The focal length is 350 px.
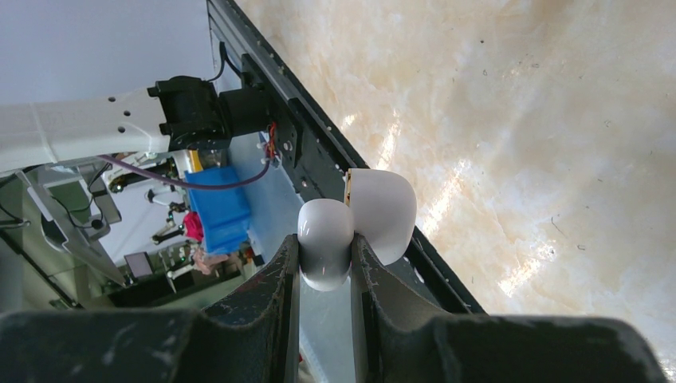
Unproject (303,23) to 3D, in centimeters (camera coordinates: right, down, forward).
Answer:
(-3.6, -17.4, 35.0)

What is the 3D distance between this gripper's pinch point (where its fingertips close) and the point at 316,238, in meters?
0.024

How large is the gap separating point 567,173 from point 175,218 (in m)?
3.355

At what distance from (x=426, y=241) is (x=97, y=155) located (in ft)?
1.173

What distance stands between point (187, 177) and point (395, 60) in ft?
2.241

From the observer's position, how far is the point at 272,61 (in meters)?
0.474

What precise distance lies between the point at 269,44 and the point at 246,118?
10.0cm

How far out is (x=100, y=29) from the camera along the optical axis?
23.36 inches

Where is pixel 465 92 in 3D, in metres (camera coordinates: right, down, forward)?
(0.075, -0.060, 0.203)

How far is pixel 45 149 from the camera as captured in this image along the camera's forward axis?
0.337 metres

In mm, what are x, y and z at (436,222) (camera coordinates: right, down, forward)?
(74, 21, 261)

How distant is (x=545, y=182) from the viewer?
0.176 meters

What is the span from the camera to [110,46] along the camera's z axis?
0.619 meters

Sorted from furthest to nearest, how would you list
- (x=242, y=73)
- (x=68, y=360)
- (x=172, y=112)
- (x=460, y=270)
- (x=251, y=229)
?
(x=251, y=229) > (x=242, y=73) > (x=172, y=112) > (x=460, y=270) > (x=68, y=360)

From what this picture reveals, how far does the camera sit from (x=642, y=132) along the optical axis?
13.5cm

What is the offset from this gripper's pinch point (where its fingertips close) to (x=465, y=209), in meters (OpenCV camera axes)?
(0.089, -0.010, 0.082)

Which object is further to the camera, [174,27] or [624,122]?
[174,27]

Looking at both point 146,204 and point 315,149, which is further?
point 146,204

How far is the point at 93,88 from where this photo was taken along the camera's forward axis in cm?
65.3

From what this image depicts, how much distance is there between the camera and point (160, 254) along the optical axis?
3480mm

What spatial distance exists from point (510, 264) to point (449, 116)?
100mm

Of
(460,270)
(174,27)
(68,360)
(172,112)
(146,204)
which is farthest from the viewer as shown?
(146,204)

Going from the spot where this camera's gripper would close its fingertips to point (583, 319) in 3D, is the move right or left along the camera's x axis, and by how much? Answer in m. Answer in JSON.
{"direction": "right", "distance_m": 0.028}

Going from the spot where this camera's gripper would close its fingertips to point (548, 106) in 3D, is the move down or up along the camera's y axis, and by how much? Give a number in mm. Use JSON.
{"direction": "up", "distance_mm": 62}

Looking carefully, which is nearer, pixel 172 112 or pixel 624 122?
pixel 624 122

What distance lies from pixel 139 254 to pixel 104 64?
10.800 feet

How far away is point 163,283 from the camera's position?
410.8cm
